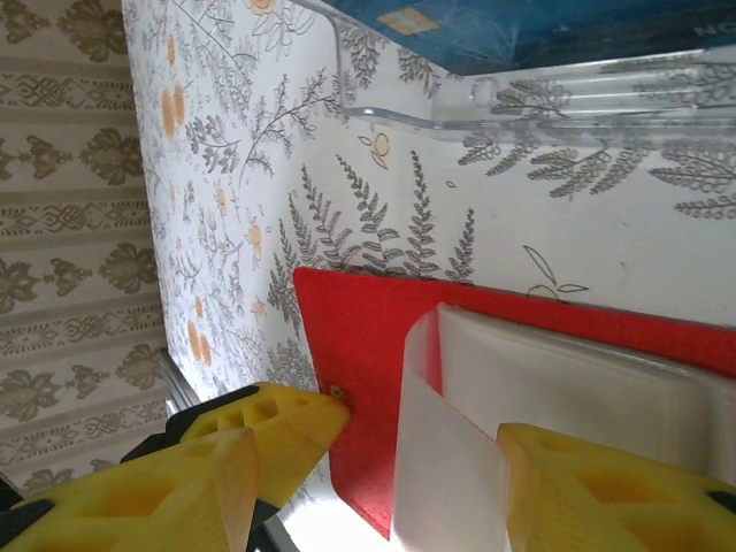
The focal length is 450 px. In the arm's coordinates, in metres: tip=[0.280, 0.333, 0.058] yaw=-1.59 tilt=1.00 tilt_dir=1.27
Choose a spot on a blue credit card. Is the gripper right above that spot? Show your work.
Blue credit card: pixel (472, 37)
Where the gripper would land: (451, 416)
Gap right in the picture ≈ 0.002 m
Gap up in the picture ≈ 0.082 m
Picture right, in the arm's axes = (cos(yaw), sin(yaw)) = (cos(-1.59), sin(-1.59)) = (-0.019, -1.000)
Picture up, in the arm's axes = (-sin(yaw), cos(yaw)) = (1.000, -0.019)
Move = gap right × picture right + gap up × picture up = 0.002 × (-0.019, -1.000) + 0.082 × (1.000, -0.019) = (0.082, -0.004) m
New position = tip + move = (0.280, 0.333) + (0.082, -0.004) = (0.362, 0.329) m
Length of the move = √(0.082² + (-0.004)²) = 0.082 m
Lined up (within 0.02 m)? 0.082 ≥ 0.02, so no
